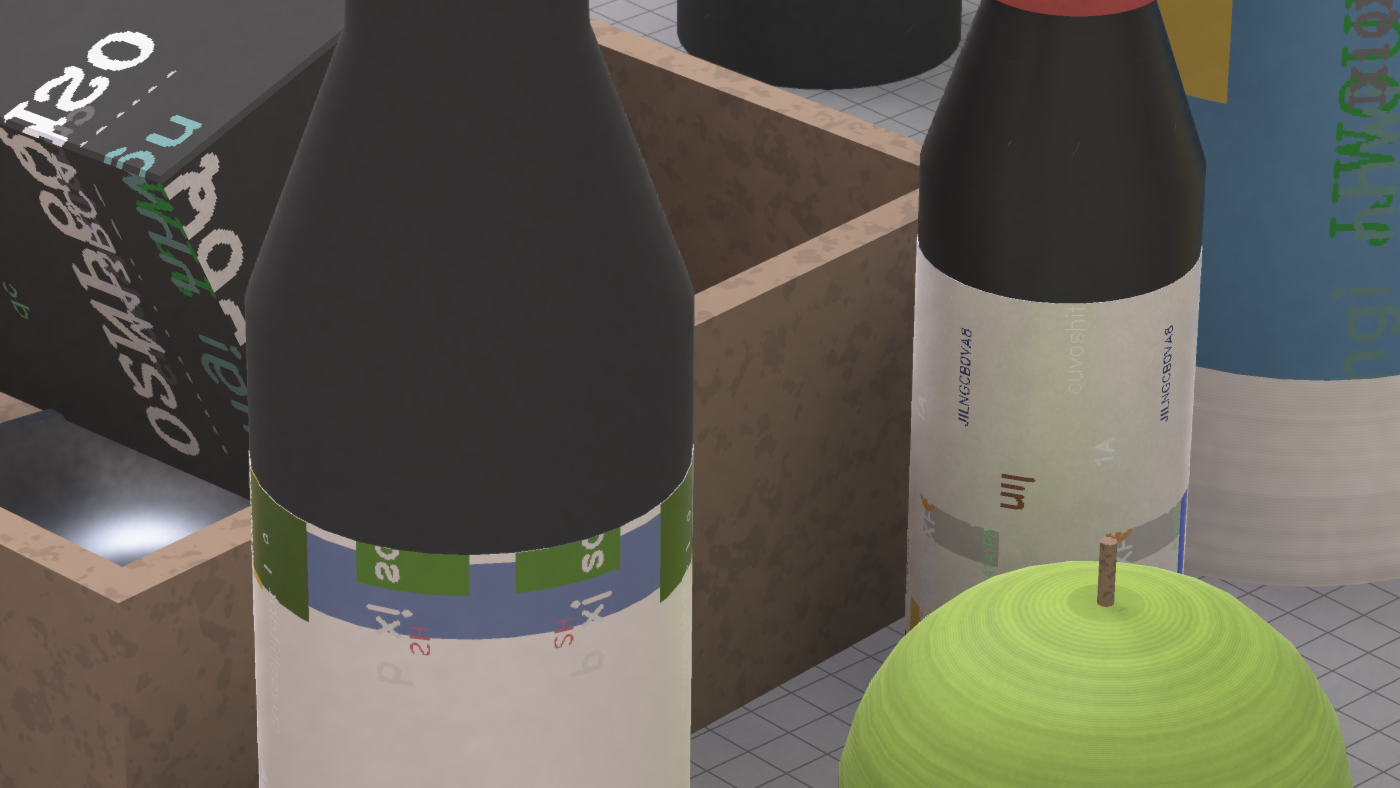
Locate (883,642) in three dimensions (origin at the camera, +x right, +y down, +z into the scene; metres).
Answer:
(0.031, 0.042, 0.927)

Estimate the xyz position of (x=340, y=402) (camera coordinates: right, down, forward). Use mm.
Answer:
(-47, 1, 710)

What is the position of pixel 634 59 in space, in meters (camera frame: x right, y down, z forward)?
(-0.011, -0.058, 0.958)

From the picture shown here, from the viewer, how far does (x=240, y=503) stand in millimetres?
939

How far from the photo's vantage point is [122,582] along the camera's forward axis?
78.9 centimetres

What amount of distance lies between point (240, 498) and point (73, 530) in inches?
1.14

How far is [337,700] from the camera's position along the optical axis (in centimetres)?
73.1

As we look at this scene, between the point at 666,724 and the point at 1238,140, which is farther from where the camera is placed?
the point at 1238,140

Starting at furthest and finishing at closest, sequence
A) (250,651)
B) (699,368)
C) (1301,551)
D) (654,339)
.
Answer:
(1301,551) → (699,368) → (250,651) → (654,339)

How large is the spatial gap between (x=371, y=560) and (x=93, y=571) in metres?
0.086

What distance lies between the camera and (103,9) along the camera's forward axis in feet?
2.920

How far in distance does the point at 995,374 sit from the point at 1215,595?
0.067 meters

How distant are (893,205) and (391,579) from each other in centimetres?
20.8

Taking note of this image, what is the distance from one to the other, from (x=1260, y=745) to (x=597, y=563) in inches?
4.54

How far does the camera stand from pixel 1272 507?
93.9 centimetres

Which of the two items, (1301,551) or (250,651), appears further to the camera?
(1301,551)

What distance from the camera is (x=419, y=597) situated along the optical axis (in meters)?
0.719

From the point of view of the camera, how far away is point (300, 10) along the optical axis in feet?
2.849

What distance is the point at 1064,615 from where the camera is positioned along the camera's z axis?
0.793 meters

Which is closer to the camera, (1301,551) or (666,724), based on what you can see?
(666,724)

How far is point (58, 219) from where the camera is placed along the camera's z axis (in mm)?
881

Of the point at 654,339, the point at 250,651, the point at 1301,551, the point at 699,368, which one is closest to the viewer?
the point at 654,339

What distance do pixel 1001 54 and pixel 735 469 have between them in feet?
0.285
